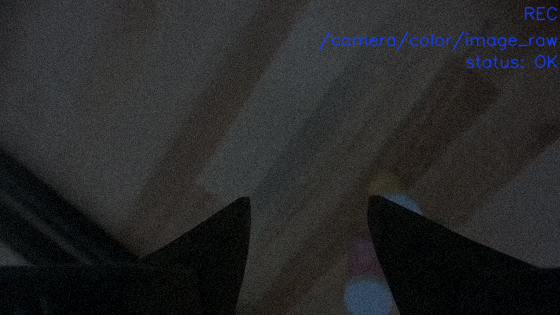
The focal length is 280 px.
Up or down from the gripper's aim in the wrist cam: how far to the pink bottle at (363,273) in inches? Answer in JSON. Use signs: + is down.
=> {"down_in": 2.5}
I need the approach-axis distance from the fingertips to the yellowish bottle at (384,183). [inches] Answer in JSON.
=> {"value_in": 3.1}
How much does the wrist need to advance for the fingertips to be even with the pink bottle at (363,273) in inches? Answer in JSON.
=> {"value_in": 1.4}
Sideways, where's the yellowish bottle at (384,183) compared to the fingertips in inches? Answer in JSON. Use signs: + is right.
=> {"right_in": 2.3}
